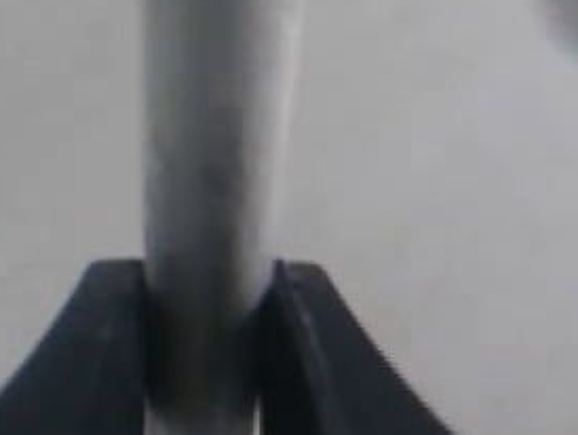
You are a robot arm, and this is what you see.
Identify the one closer to the camera: pixel 357,163 or pixel 359,408. Tell me briefly.
Answer: pixel 359,408
Depth estimate for pixel 416,406, please. A rough figure will do. Answer in a sentence.
Answer: That's 9 cm.
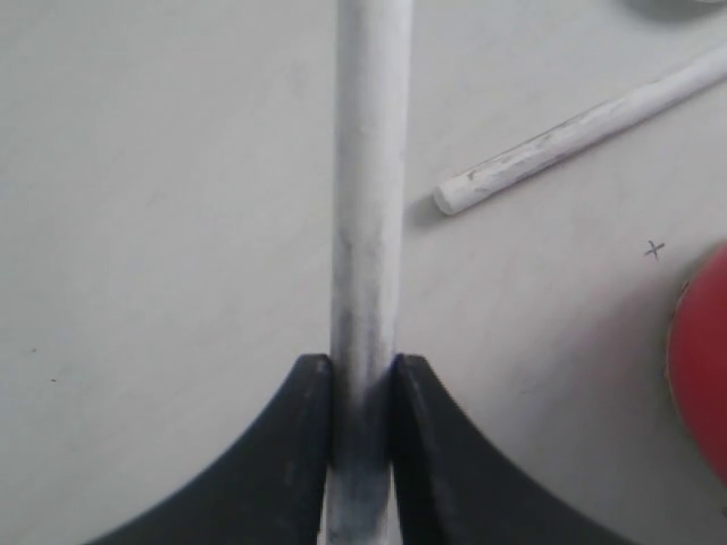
Identify the one closer to the camera: pixel 184,156 or pixel 408,370. Tell me briefly.
Answer: pixel 408,370
Depth estimate for pixel 239,351, please. A rough figure will do. Answer in a sentence.
Answer: That's 25 cm.
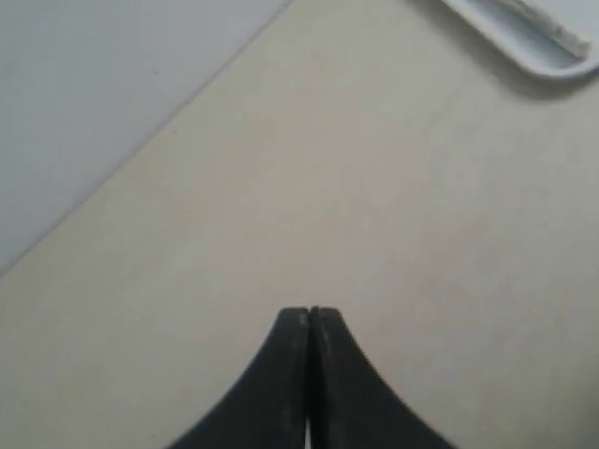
Identify the one closer to the camera: pixel 79,132 or pixel 262,362. Tell me briefly.
Answer: pixel 262,362
Depth estimate for pixel 413,252, please. A rough figure will do. Answer in a sentence.
Answer: That's 34 cm.
